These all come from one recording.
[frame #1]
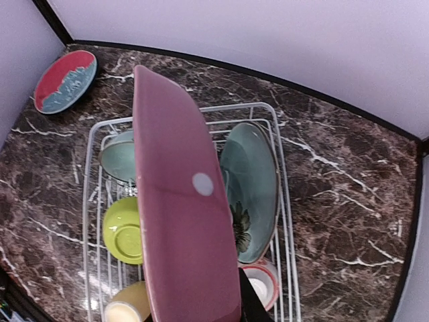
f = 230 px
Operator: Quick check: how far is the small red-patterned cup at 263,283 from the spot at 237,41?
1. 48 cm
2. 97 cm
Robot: 1
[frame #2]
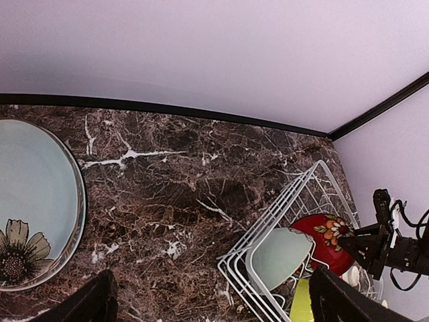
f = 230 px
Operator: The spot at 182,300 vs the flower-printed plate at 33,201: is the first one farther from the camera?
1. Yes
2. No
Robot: 1
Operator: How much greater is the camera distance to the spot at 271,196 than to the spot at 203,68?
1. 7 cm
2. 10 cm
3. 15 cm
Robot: 2
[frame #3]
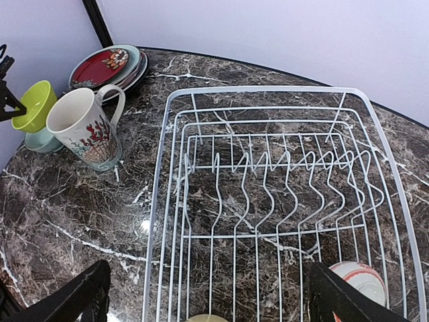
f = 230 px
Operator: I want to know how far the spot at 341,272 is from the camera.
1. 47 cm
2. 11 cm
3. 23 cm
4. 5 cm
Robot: 3
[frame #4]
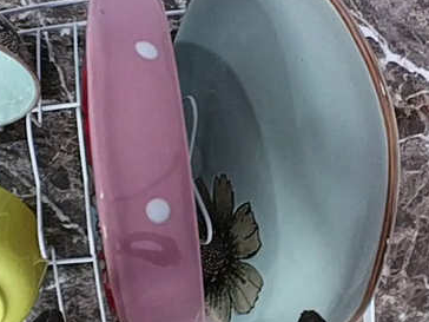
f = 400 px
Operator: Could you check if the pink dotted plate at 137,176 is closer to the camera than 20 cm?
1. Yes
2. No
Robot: 1
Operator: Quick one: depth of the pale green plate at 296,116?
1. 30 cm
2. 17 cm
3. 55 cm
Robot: 2
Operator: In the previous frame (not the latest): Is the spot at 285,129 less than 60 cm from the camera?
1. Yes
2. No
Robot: 1
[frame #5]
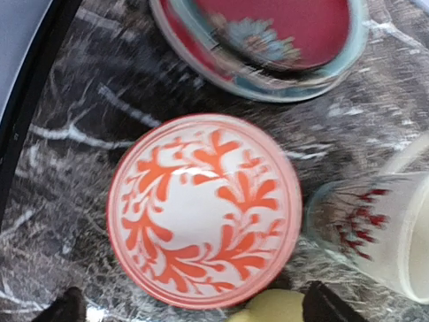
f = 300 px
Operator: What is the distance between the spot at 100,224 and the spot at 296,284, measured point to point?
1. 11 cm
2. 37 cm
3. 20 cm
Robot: 3
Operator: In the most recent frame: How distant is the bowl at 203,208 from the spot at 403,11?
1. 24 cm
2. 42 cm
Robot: 2
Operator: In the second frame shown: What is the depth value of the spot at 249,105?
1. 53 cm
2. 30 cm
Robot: 1
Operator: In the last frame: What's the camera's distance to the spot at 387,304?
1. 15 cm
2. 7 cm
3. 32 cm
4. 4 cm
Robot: 3
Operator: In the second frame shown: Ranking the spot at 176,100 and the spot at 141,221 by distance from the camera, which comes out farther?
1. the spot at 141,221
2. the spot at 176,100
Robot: 2
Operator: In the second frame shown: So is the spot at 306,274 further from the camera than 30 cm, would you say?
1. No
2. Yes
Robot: 2
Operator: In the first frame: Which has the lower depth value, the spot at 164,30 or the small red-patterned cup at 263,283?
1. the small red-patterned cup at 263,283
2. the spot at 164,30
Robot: 1
